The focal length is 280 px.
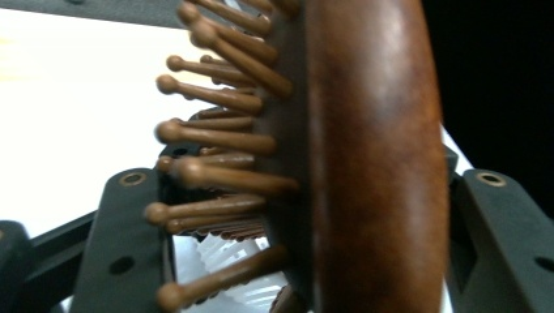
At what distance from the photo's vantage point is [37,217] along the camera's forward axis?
16.2 cm

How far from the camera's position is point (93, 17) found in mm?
1054

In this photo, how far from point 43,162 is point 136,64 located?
13.3cm

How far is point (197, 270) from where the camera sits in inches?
7.39

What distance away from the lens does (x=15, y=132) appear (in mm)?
179

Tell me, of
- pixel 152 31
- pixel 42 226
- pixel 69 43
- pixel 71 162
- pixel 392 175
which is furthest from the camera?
pixel 152 31

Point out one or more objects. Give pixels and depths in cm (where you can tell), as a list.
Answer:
- brush (373,162): 4.7 cm
- basket (225,257)

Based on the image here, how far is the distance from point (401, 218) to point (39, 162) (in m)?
0.214

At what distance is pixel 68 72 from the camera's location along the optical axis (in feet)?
0.775

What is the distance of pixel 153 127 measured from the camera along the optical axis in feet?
0.755

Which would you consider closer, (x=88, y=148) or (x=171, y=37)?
(x=88, y=148)

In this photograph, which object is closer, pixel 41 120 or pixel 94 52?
pixel 41 120

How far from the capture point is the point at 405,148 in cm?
4.6

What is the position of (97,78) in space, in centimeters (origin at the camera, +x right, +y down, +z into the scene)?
(-15.5, -6.7, 24.4)

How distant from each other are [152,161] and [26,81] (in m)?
0.103

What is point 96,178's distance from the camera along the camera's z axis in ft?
0.617

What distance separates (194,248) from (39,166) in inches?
4.32

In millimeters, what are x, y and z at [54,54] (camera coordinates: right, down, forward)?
(-190, -87, 240)
